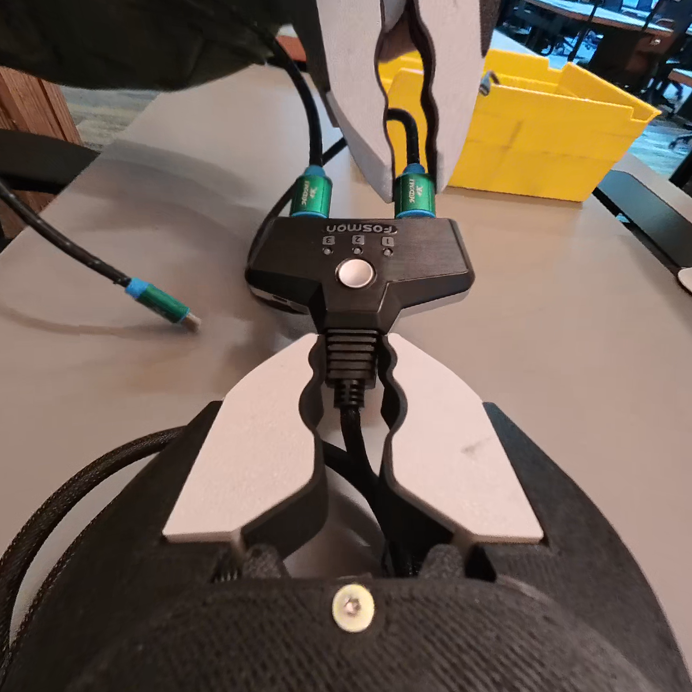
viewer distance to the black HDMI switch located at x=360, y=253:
15 cm.
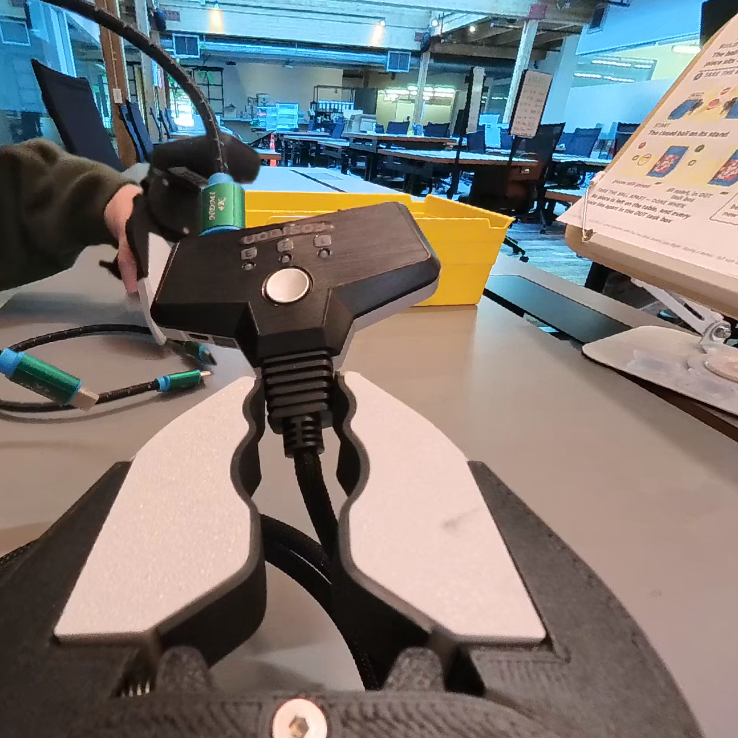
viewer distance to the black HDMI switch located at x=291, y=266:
16 cm.
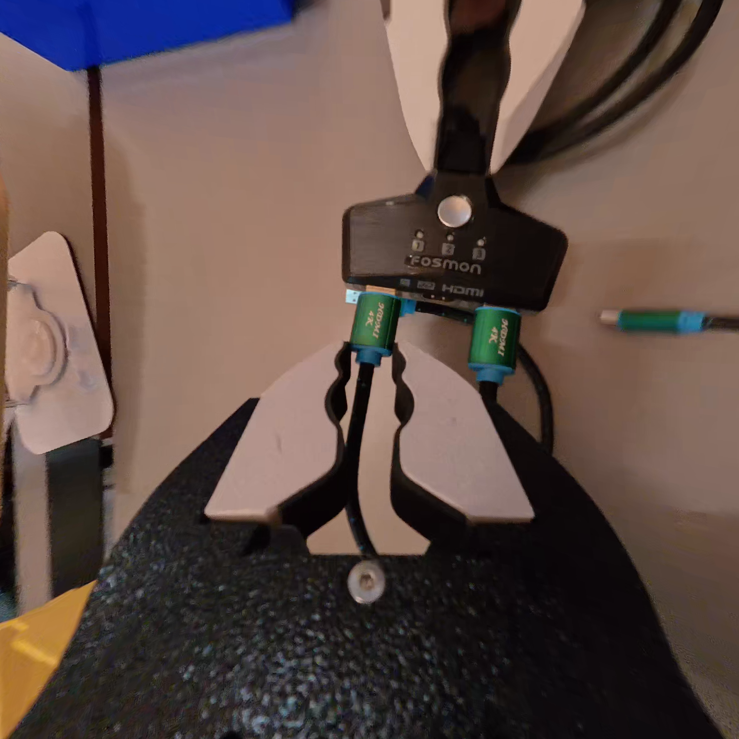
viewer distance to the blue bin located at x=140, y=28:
25 cm.
